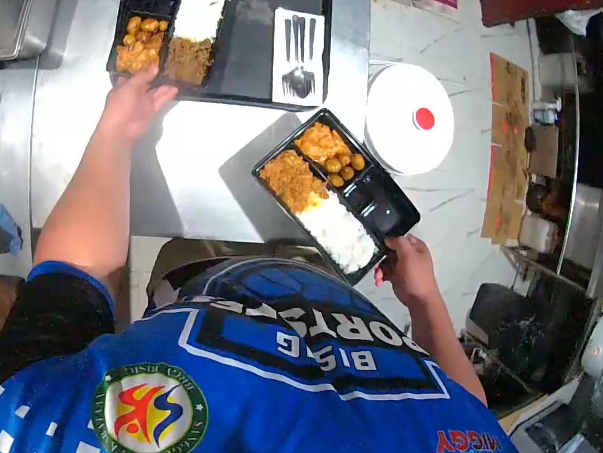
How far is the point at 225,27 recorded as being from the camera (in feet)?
1.890

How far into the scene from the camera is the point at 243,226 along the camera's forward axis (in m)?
0.732

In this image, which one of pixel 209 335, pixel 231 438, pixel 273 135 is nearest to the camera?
pixel 231 438

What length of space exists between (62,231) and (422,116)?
727mm

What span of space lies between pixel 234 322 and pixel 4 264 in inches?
24.96

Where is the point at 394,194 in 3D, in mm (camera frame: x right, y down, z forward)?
(171, -58, 609)

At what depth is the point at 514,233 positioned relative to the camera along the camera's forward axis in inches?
74.45

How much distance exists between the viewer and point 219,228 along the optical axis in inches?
27.95

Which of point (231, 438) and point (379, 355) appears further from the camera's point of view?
point (379, 355)

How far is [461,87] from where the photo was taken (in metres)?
1.574

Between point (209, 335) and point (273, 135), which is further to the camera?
point (273, 135)

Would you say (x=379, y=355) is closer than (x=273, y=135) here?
Yes

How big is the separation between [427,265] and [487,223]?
152.7 centimetres

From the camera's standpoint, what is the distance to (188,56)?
0.521 m

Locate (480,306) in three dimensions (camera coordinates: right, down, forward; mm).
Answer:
(1187, 496, 1972)

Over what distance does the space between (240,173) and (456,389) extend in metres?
0.538

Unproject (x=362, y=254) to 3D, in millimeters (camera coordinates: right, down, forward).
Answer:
(108, 48, 597)

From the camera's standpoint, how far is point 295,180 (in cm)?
58.7

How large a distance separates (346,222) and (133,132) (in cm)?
38.4

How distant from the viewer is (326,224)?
1.932ft

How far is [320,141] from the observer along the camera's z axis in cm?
60.6

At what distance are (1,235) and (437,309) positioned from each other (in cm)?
86.0

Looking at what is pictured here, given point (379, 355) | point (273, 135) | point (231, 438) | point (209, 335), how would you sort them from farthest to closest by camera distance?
1. point (273, 135)
2. point (379, 355)
3. point (209, 335)
4. point (231, 438)
